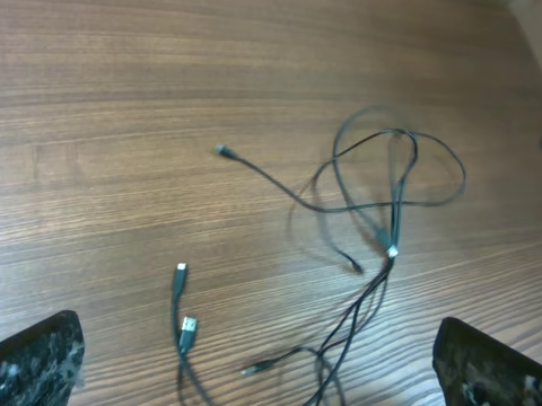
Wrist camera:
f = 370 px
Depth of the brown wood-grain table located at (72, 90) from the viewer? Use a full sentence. The brown wood-grain table located at (72, 90) has a depth from the camera of 407 millimetres.
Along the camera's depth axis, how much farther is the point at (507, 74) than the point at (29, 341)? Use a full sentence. The additional distance from the camera to the point at (507, 74), beyond the point at (29, 341), is 670 millimetres.
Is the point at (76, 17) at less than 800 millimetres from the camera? Yes
